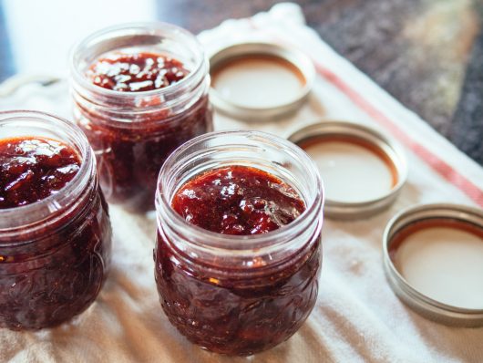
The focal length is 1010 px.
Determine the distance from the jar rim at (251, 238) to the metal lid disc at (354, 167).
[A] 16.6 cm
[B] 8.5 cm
A

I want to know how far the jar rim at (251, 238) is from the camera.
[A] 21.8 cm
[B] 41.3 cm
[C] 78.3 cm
B

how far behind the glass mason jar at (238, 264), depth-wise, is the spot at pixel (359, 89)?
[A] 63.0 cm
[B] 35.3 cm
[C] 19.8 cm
C

